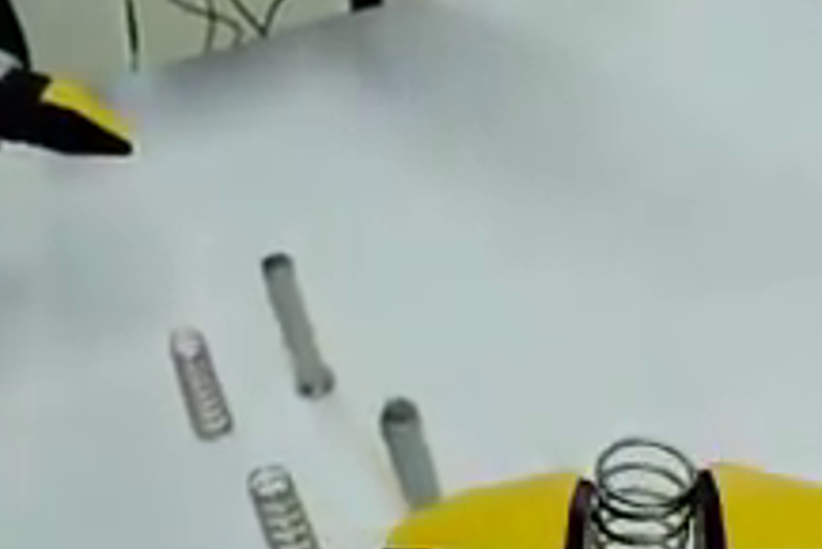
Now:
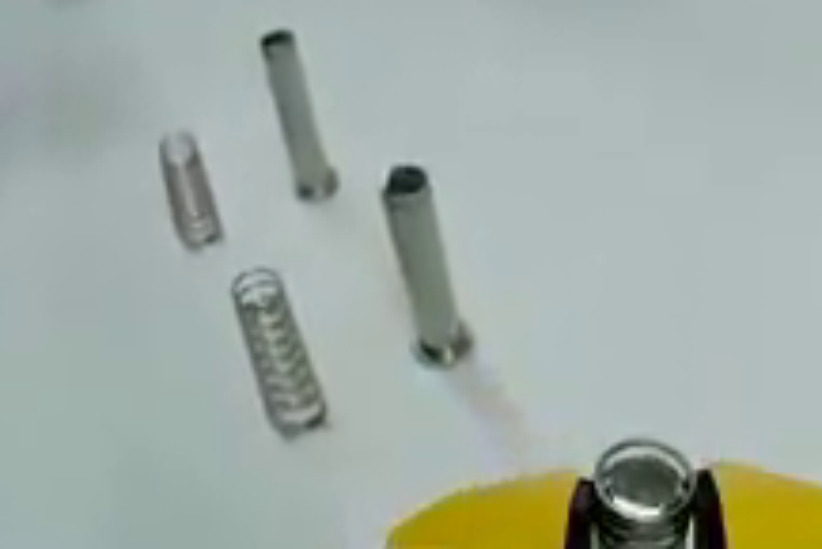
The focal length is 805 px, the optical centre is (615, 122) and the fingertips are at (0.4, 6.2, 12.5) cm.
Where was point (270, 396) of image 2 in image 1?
out of view
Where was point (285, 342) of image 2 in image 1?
[296, 528]
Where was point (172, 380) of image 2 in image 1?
out of view
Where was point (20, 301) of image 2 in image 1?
[49, 476]
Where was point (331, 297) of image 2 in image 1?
[334, 489]
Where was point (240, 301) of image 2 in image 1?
[255, 493]
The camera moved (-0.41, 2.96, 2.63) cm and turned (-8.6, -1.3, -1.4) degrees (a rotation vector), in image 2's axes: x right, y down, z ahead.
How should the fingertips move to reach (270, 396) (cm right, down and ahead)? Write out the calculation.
Same point in image 1: out of view, so can't triangulate
Depth ≈ 18.6 cm
Right of the camera ≈ -8.9 cm
Down from the camera ≈ 7.1 cm
Offset = (right, down, depth) - fingertips = (-8.9, 7.1, 18.6) - (0.4, 6.2, 12.5) = (-9.3, 0.9, 6.1) cm
Would closing now pinch that exact spot? no
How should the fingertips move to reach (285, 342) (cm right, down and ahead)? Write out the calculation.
Same point in image 1: (296, 528)
Lens distortion: too large to triangulate
Depth ≈ 19.7 cm
Right of the camera ≈ -8.8 cm
Down from the camera ≈ 5.9 cm
Offset = (right, down, depth) - fingertips = (-8.8, 5.9, 19.7) - (0.4, 6.2, 12.5) = (-9.2, -0.3, 7.2) cm
Would closing now pinch that exact spot? no
